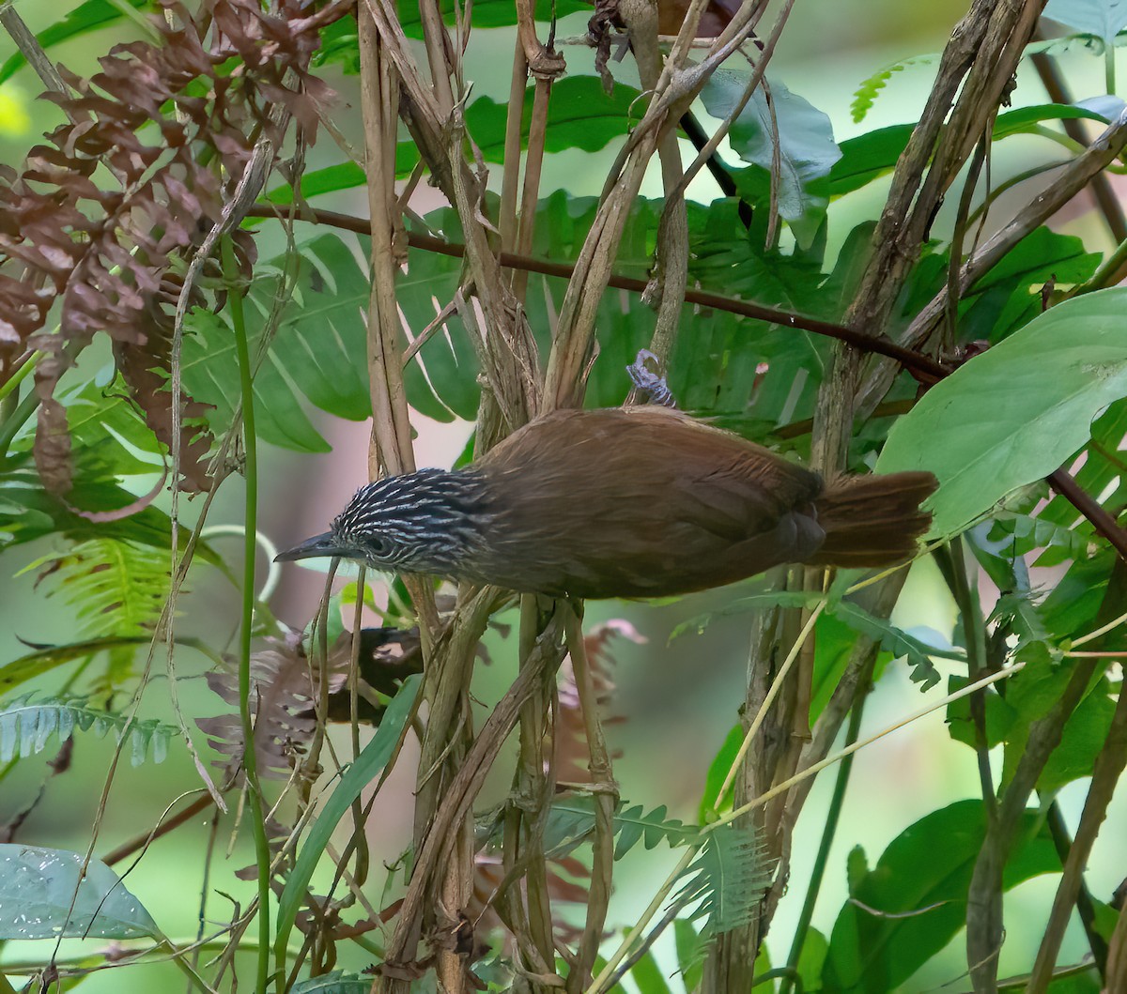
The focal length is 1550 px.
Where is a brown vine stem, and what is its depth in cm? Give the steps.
Pixel: (632, 282)
Edges: (260, 204), (948, 368)
Apparent size = √((948 - 260)² + (368 - 204)²) = 707 px
Physical size ≈ 18.9 cm
Distance from the camera = focal length · physical size / apparent size = 1550 · 18.9 / 707 = 41.4 cm
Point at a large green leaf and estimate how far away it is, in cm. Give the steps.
Pixel: (897, 135)
Edges: (829, 172), (1093, 111)
Apparent size = √((1093 - 829)² + (172 - 111)²) = 271 px
Physical size ≈ 7.8 cm
Distance from the camera = focal length · physical size / apparent size = 1550 · 7.8 / 271 = 44.6 cm
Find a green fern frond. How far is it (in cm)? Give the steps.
Pixel: (626, 829)
Edges: (489, 826), (699, 829)
Apparent size = √((699 - 489)² + (829 - 826)²) = 210 px
Physical size ≈ 5.2 cm
Distance from the camera = focal length · physical size / apparent size = 1550 · 5.2 / 210 = 38.4 cm
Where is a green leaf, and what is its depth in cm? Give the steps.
Pixel: (342, 804)
Edges: (274, 949), (418, 674)
Apparent size = √((418 - 274)² + (949 - 674)²) = 310 px
Physical size ≈ 6.8 cm
Distance from the camera = focal length · physical size / apparent size = 1550 · 6.8 / 310 = 34.0 cm
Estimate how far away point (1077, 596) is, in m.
0.445
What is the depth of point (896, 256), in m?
0.410
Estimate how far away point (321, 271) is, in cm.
48.2
